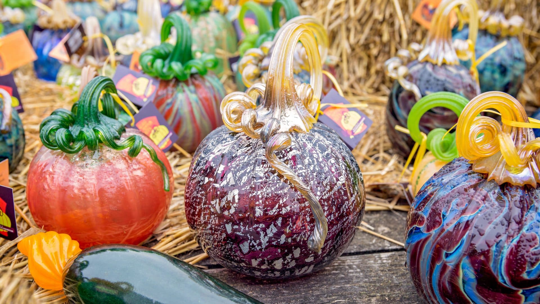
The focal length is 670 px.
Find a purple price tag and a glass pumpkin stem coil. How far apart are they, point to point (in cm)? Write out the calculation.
Purple price tag: pixel (344, 119), depth ≈ 72.8 cm
Glass pumpkin stem coil: pixel (282, 112), depth ≈ 56.9 cm
Offset across the image ≈ 7.1 cm
Depth offset = 72.8 − 56.9 = 15.9 cm
Straight-line distance = √(offset across the image² + depth offset²) = √(7.1² + 15.9²) = 17.4 cm
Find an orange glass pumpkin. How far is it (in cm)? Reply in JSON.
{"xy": [98, 176], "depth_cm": 59.7}
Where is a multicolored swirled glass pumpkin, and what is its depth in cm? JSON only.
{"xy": [275, 177], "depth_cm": 54.8}
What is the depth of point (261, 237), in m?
0.549
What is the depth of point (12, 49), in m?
0.982
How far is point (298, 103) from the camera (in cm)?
57.9
